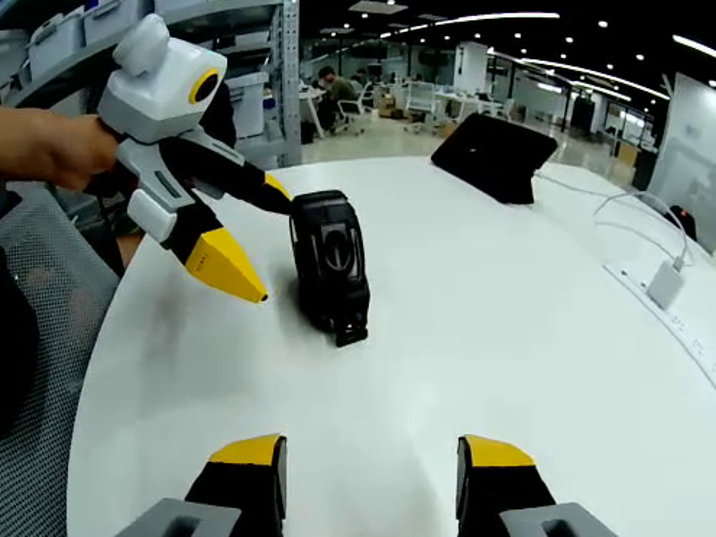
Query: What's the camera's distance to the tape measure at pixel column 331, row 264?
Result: Looks like 20.3 cm.
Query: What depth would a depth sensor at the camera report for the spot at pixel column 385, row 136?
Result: 384.6 cm, roughly.
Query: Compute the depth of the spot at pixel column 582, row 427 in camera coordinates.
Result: It's about 14.7 cm away.
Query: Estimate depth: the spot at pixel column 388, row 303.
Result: Maybe 25.3 cm.
